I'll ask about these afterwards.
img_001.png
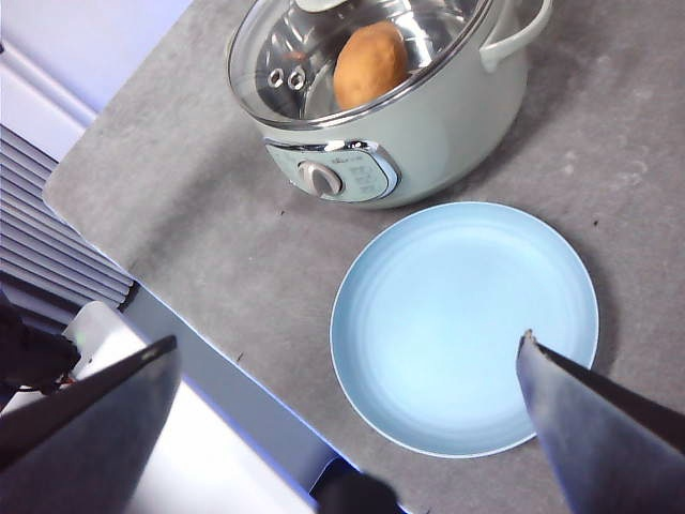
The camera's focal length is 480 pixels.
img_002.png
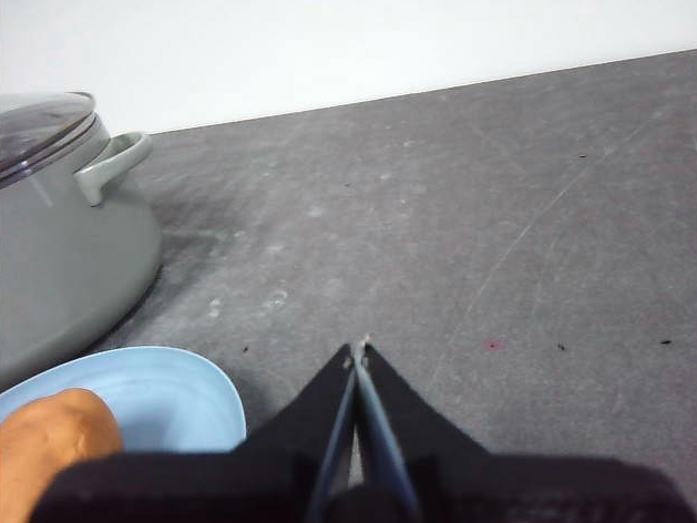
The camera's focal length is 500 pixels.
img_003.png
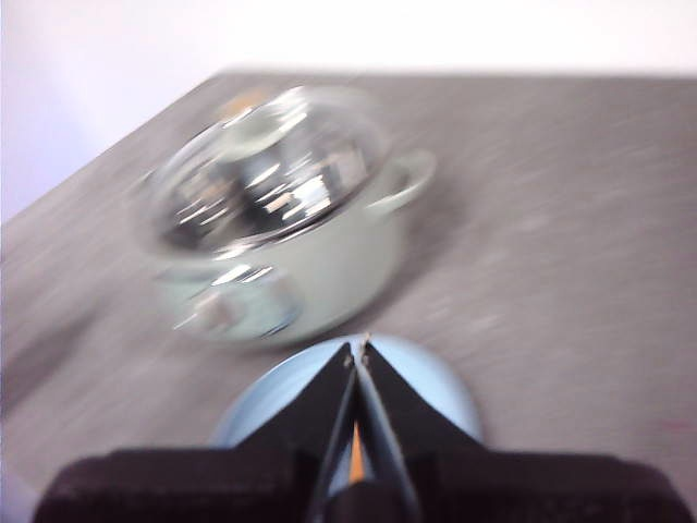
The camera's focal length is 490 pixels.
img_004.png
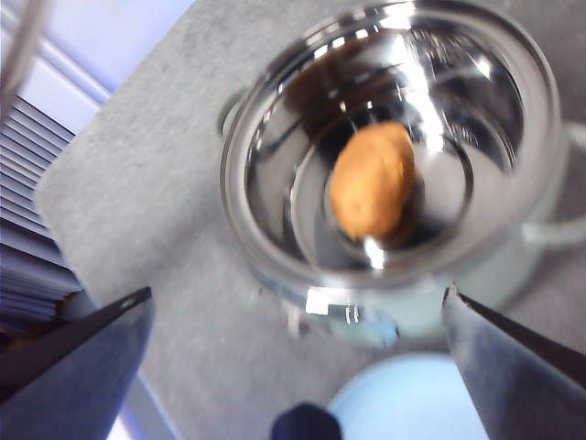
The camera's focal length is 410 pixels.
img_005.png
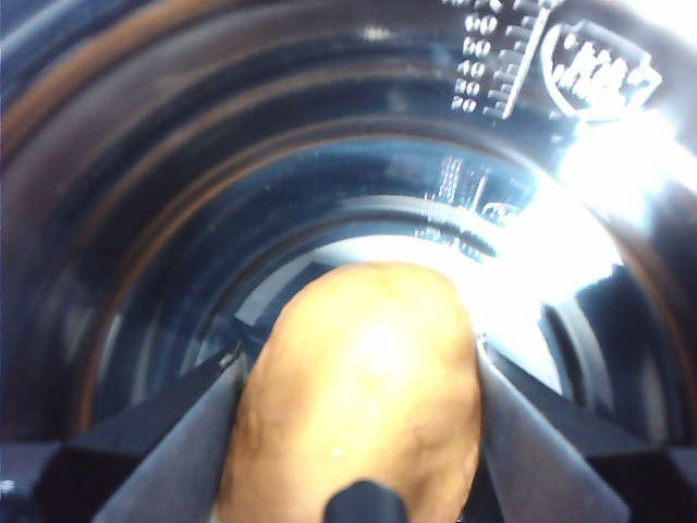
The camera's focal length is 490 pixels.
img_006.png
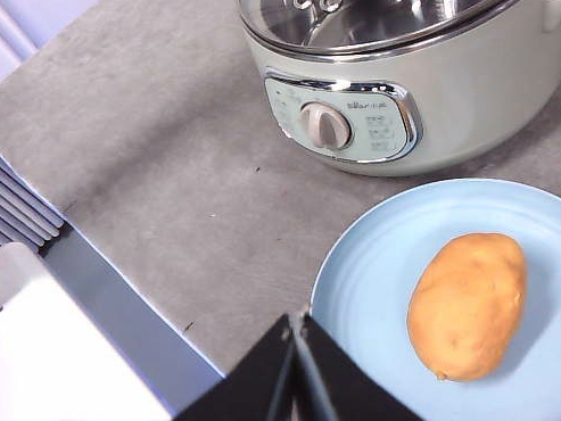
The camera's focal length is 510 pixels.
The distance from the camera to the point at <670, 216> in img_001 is 351 mm.
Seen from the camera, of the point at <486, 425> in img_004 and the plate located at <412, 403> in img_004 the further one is the plate located at <412, 403> in img_004.
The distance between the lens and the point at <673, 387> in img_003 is 364 mm.
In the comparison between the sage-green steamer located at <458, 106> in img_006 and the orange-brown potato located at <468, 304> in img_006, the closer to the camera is the orange-brown potato.
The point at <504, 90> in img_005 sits 128 mm from the camera.
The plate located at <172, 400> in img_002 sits 301 mm from the camera.
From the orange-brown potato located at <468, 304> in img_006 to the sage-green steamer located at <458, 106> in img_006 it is 133 mm.
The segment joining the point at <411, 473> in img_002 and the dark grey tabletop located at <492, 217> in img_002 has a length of 353 mm.
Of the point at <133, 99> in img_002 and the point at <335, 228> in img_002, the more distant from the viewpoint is the point at <133, 99> in img_002.
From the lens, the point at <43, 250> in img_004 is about 1421 mm away.
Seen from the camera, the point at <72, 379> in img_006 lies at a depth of 423 mm.
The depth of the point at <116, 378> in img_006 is 411 mm.
